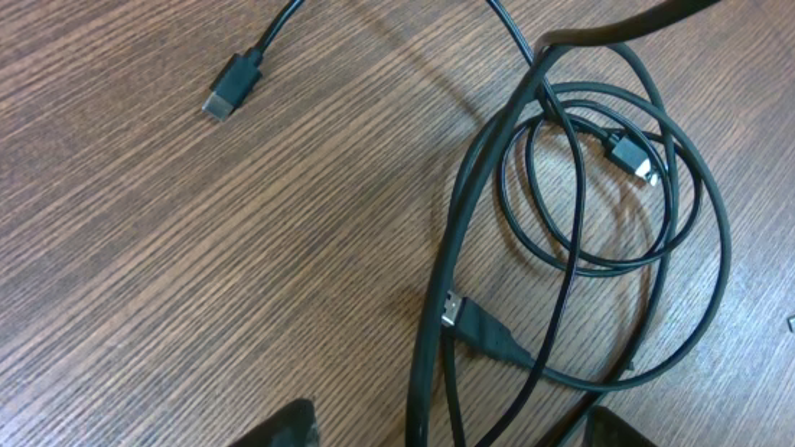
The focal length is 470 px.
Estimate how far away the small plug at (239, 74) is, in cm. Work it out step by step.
Physical size ≈ 2.9 cm
Opposite edges: (212, 114), (257, 50)
Size in the image = √((257 − 212)² + (114 − 50)²) = 78 px
Depth = focal length × physical size / size in the image = 470 × 2.9 / 78 = 17.5 cm
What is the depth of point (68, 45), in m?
0.152
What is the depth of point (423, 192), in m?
0.188
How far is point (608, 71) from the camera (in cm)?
23.5
